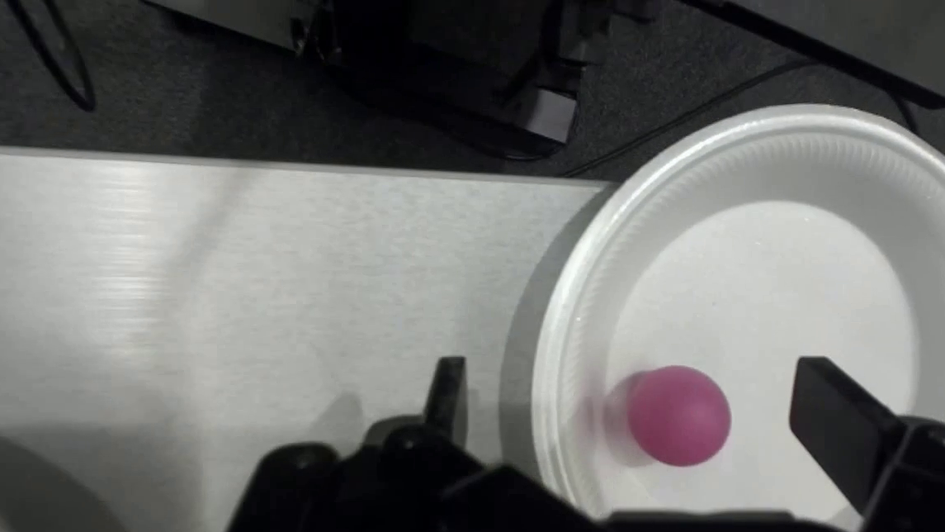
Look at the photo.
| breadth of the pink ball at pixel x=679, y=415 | 3.9cm. |
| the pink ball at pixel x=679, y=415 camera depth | 22.3cm. |
